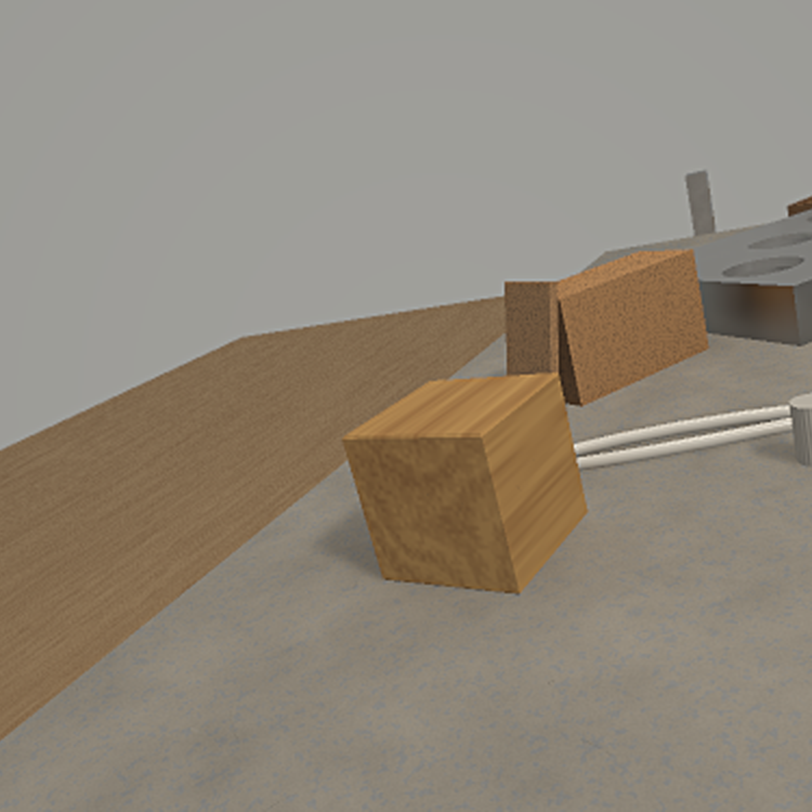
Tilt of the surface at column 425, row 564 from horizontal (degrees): 90
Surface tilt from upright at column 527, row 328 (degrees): 13
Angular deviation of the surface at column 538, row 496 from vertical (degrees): 0
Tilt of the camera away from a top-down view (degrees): 74
